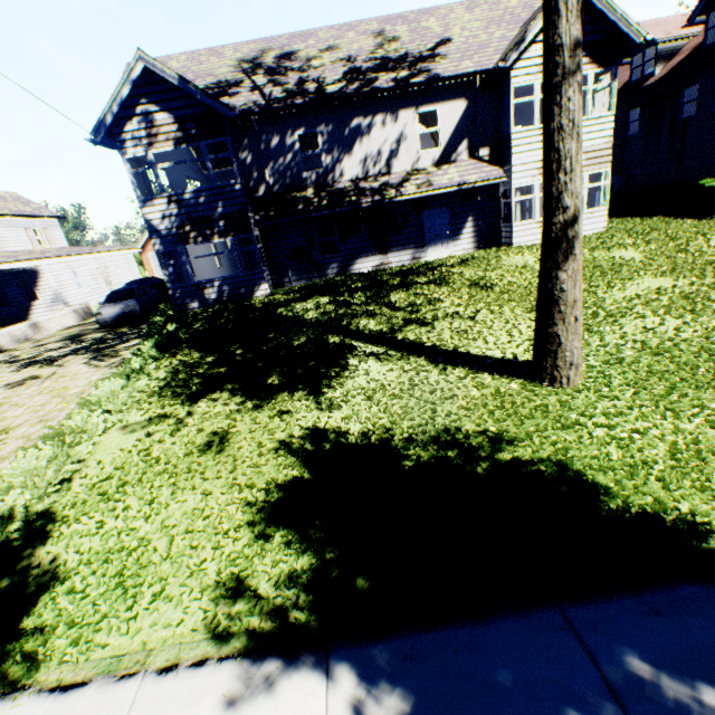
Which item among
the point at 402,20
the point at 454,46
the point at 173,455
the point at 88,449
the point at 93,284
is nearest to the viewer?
the point at 173,455

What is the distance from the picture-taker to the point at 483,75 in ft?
46.2

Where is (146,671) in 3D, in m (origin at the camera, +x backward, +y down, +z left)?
(-3.44, 3.03, 2.03)

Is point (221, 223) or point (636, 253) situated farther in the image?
point (221, 223)

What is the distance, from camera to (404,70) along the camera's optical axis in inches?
576

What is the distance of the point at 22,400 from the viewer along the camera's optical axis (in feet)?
32.7

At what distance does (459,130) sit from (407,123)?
88.3 inches

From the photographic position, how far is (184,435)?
6895mm

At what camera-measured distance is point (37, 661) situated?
365cm

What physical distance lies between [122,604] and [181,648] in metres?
1.12

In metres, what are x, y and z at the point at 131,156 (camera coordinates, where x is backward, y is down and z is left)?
(-13.62, -7.64, 8.62)

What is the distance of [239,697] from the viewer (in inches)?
123

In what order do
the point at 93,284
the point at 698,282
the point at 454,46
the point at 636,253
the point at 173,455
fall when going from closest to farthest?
the point at 173,455 → the point at 698,282 → the point at 636,253 → the point at 454,46 → the point at 93,284

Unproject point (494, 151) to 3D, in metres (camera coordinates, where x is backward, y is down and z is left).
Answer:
(-15.36, -8.86, -5.88)

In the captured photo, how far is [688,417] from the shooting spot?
5.30m

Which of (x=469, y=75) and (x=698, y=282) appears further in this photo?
(x=469, y=75)

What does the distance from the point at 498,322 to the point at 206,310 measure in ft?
37.9

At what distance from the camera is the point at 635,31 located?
12.8 m

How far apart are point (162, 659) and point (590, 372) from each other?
7589 millimetres

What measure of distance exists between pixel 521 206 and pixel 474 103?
457 centimetres

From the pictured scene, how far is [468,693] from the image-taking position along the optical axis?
9.45 feet

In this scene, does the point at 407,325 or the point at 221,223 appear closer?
the point at 407,325

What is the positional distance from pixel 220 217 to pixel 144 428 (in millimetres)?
10195
